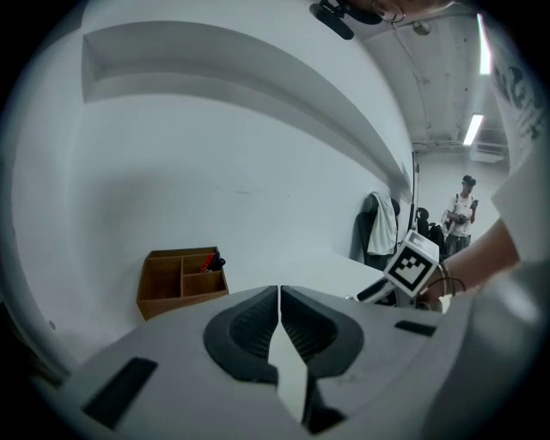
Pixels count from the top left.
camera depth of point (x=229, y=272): 410 mm.
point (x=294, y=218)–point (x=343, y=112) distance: 569 mm.
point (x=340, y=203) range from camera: 682 mm.
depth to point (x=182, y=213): 313 mm.
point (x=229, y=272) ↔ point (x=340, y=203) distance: 651 mm.
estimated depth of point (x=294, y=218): 520 mm.
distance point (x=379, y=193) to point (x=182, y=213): 1175 mm.
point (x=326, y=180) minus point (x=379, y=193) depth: -230 mm.
